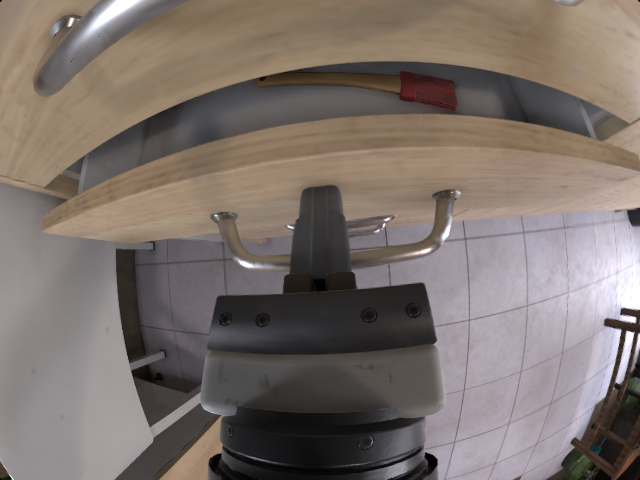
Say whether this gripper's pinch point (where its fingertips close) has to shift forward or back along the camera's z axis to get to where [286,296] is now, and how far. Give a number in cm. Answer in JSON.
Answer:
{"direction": "back", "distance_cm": 5.6}

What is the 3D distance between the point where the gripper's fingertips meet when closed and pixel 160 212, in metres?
0.109

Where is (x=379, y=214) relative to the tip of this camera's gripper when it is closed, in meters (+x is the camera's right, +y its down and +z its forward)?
(0.053, 0.000, 0.086)

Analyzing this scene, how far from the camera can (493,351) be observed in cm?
70.0

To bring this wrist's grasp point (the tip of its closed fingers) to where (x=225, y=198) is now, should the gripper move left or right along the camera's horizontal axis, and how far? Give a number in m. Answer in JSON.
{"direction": "left", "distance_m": 0.055}

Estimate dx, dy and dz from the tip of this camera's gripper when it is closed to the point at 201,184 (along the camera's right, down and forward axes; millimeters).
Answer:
(-57, -3, -27)

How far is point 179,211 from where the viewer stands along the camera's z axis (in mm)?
141

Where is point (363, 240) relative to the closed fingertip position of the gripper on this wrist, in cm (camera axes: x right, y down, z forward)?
(14.6, 2.5, 67.7)

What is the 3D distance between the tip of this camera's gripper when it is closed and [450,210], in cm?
8.6

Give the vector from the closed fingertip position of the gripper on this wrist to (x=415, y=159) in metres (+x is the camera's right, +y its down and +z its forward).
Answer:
(0.039, -0.011, -0.036)

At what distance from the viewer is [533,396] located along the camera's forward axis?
63.2cm

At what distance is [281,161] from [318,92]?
0.166 metres

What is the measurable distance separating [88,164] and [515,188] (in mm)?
381

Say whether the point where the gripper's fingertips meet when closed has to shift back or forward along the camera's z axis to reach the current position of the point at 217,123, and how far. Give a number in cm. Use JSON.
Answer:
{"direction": "forward", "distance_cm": 9.1}

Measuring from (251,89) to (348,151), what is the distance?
0.668 feet

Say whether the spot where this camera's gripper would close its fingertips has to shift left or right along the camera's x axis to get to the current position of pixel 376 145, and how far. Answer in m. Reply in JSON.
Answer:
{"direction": "right", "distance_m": 0.020}

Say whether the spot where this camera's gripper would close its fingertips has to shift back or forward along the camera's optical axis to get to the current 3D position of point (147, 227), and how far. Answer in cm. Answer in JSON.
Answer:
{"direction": "forward", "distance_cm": 4.7}

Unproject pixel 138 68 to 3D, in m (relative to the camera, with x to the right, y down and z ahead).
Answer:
(-0.078, -0.074, 0.063)

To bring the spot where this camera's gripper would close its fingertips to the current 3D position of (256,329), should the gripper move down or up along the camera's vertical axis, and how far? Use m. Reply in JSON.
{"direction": "down", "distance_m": 0.049}

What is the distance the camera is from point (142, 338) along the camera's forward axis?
88.5cm
